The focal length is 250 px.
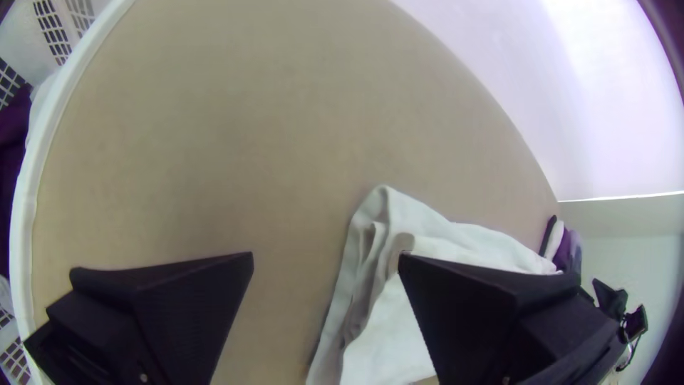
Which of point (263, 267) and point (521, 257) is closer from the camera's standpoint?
point (263, 267)

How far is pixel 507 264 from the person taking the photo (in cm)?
29.0

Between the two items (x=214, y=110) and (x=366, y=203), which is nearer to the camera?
(x=214, y=110)

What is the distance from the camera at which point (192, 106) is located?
146mm

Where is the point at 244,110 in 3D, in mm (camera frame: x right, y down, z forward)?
(-58, -62, 163)

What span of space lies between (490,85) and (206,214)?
1.788 ft

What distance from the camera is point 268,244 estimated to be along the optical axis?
0.166 meters

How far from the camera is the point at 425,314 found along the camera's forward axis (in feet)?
0.270

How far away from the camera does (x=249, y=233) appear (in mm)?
161

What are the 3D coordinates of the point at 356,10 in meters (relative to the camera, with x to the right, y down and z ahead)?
(0.036, -0.210, 0.216)

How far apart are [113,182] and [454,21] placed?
53.4 centimetres

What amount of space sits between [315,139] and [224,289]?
0.445 ft

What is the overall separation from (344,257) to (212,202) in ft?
0.346

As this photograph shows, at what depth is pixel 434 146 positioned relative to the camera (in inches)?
9.83

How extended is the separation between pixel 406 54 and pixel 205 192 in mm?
258

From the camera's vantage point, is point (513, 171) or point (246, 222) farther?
point (513, 171)

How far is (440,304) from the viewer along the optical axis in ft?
0.240

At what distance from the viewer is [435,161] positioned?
0.248 m

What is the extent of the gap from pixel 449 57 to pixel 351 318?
364 mm

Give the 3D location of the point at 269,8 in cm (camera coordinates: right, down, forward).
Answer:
(-5.1, -17.4, 17.3)

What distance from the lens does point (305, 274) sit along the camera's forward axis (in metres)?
0.177

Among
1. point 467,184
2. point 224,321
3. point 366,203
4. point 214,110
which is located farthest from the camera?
point 467,184

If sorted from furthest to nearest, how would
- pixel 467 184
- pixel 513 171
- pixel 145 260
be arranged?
pixel 513 171 → pixel 467 184 → pixel 145 260
